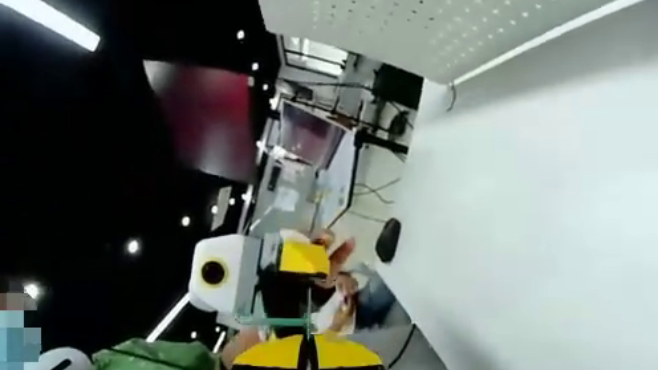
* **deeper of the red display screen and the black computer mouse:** The red display screen
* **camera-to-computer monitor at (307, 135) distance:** 0.947 metres
